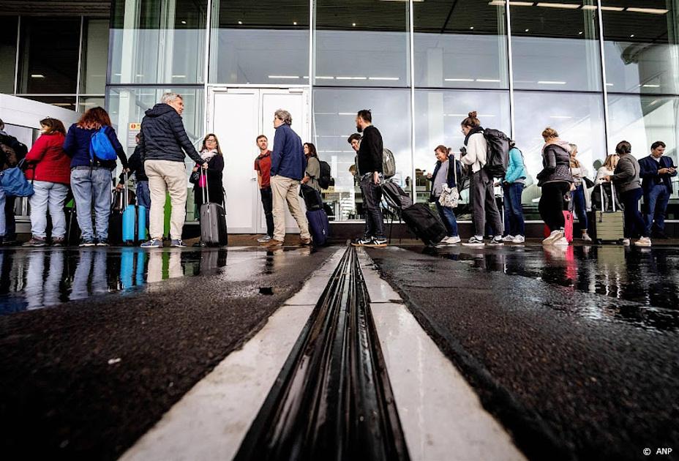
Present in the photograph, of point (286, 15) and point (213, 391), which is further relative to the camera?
point (286, 15)

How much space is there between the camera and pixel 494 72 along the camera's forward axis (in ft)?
34.2

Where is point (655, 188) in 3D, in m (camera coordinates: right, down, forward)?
(6.02, -0.80, 6.67)

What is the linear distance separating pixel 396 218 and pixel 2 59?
14.9 metres

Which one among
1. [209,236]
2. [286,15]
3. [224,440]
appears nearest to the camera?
[224,440]

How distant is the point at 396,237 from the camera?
29.3ft

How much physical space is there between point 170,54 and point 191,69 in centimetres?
77

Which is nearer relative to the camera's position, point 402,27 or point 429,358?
point 429,358

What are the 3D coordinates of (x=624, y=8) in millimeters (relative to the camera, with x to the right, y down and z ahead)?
(8482, -6609, 10430)

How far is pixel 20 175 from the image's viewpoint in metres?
5.23

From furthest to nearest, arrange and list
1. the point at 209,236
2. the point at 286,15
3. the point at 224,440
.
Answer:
1. the point at 286,15
2. the point at 209,236
3. the point at 224,440

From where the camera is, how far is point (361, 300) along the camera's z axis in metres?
1.25

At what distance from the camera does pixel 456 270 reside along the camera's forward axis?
2.26 m

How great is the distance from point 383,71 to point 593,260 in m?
8.88

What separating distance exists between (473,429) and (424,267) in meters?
2.07

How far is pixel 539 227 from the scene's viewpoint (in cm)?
880

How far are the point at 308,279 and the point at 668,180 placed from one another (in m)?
8.29

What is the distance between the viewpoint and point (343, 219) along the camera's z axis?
897 cm

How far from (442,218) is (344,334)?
228 inches

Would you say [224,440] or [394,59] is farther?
[394,59]

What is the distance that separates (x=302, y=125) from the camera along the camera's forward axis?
8.89 m

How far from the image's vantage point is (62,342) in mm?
746

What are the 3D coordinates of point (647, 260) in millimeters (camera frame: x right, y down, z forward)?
(2682, 265, 3055)
